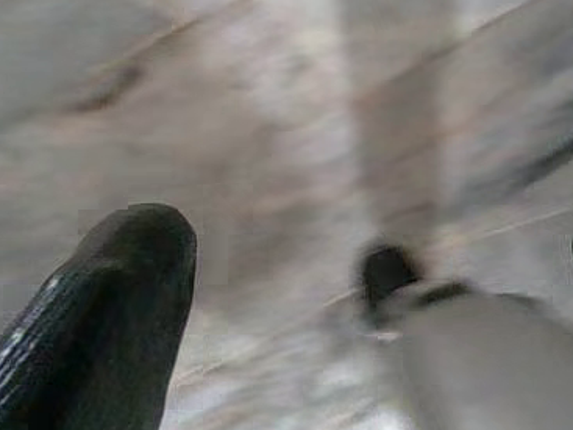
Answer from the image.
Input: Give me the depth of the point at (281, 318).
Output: 60.4 centimeters
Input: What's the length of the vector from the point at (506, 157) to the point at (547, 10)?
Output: 14.5 centimeters
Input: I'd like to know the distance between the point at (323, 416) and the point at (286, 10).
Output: 38.2 centimeters
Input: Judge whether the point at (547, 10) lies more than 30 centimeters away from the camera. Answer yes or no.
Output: yes
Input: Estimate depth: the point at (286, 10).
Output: 59.0 centimeters
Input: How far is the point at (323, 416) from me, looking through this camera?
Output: 60.4 centimeters
